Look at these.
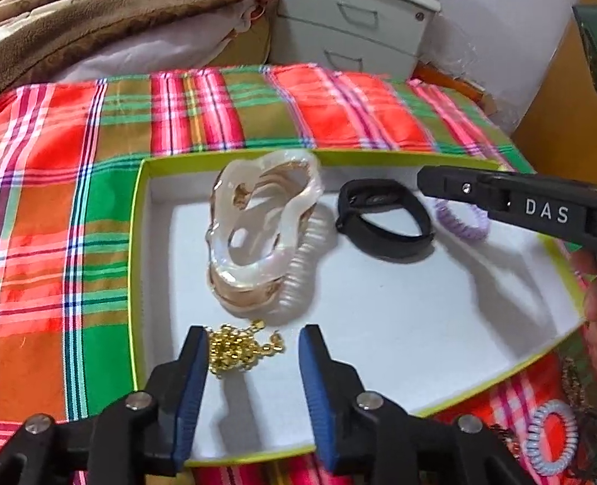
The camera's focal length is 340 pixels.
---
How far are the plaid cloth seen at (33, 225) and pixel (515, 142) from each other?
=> Around 1592 mm.
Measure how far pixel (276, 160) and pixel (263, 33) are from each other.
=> Around 775 mm.
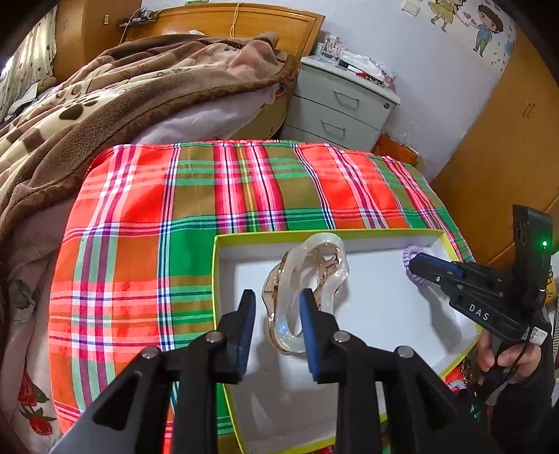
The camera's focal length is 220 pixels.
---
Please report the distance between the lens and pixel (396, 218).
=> Around 257 mm.
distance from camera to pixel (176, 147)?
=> Around 229 mm.
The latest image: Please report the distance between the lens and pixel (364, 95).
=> Around 615 mm.
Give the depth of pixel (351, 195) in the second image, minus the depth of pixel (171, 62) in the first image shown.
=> -203 mm.
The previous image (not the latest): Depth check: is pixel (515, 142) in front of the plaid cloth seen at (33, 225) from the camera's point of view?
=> No.
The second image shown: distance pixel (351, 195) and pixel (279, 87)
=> Around 719 mm.
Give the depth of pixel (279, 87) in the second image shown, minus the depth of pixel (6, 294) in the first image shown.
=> 566 mm.
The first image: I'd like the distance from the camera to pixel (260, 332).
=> Around 155 mm.
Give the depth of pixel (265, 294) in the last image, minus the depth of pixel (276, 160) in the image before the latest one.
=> -38 mm.
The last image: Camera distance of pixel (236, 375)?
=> Around 65 mm.
